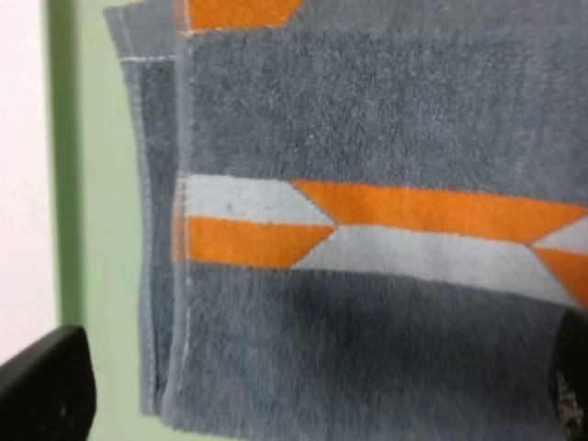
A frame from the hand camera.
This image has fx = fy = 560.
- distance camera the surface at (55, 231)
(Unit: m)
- Somewhere near 0.255 meters.
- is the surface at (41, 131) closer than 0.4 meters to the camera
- yes
